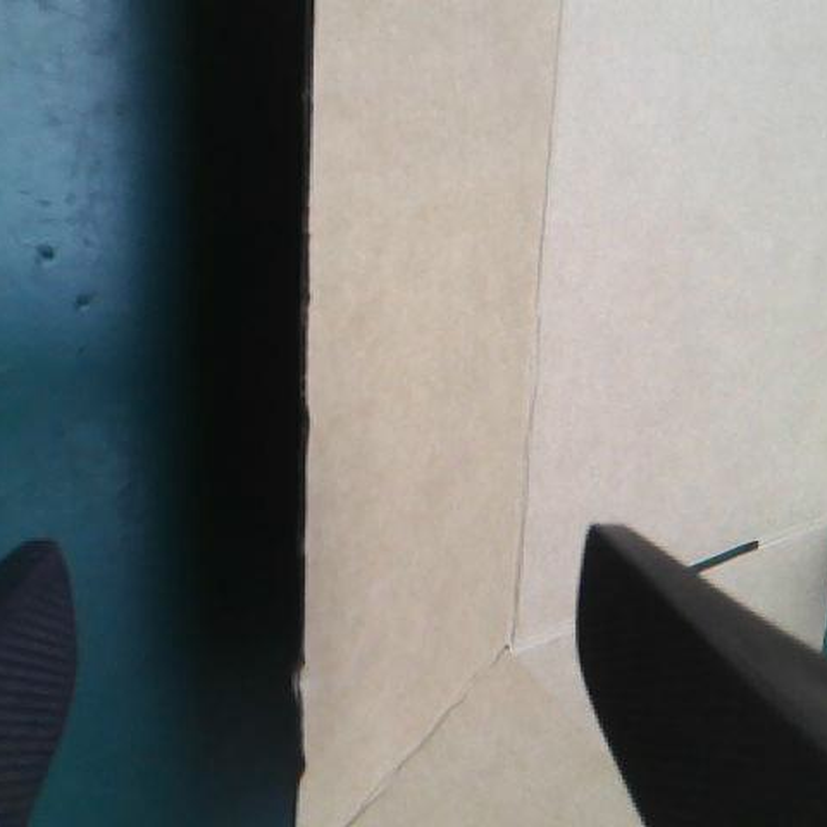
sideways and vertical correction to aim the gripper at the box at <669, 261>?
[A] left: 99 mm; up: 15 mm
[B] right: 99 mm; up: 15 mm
B
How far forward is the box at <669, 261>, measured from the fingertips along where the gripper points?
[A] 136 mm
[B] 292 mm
A
